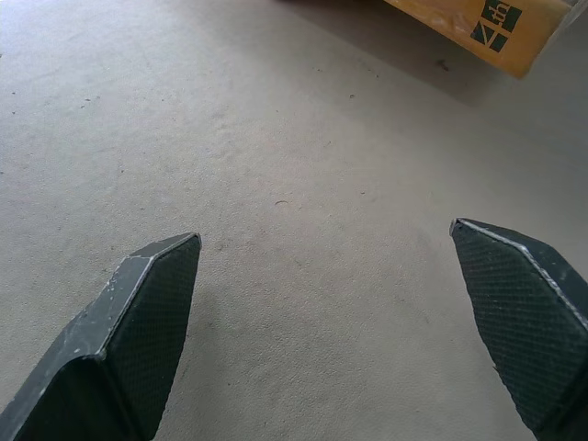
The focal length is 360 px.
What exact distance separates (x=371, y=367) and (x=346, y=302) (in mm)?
19

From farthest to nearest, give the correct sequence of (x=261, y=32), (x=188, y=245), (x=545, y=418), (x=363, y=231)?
1. (x=261, y=32)
2. (x=363, y=231)
3. (x=188, y=245)
4. (x=545, y=418)

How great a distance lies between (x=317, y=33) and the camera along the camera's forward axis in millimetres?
181

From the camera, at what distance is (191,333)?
9.8 centimetres

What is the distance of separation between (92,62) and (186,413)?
147mm

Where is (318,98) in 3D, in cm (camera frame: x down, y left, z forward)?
(-5.2, -1.0, 15.4)

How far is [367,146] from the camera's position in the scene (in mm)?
141

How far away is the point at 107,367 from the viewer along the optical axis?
56 millimetres

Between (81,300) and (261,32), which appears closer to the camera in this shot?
(81,300)

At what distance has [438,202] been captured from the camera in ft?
0.423

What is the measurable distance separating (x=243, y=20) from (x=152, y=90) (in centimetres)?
6.6

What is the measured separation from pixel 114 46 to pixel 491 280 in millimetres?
176

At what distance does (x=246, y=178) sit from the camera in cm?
12.8

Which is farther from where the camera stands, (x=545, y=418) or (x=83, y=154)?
(x=83, y=154)

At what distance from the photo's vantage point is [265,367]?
0.312ft

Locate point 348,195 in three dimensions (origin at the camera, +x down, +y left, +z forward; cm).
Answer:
(-0.9, -1.9, 12.8)

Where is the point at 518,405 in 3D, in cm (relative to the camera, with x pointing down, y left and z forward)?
(3.7, -4.5, 7.2)

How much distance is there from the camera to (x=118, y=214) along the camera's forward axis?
11.6 cm

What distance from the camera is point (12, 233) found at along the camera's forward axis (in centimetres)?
10.9

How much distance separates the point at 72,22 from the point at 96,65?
0.038m

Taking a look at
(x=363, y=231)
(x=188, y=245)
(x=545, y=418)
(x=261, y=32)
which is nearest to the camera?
(x=545, y=418)

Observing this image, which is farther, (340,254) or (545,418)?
(340,254)

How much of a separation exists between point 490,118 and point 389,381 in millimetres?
122
